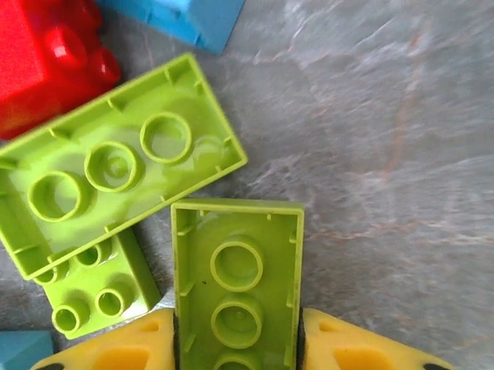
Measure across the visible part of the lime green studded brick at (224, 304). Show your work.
True size ≈ 3.1 cm
Endpoints: (177, 304), (299, 304)
Apparent size = 299 − 177 = 122 px
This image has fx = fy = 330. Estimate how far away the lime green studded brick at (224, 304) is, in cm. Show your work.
Distance = focal length × true size ÷ apparent size = 330 × 3.1 ÷ 122 = 8.4 cm
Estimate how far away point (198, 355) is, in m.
0.093
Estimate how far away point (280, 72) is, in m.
0.093
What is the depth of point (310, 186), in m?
0.096
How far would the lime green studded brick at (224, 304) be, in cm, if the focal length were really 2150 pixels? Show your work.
Distance = focal length × true size ÷ apparent size = 2150 × 3.1 ÷ 122 = 54.6 cm
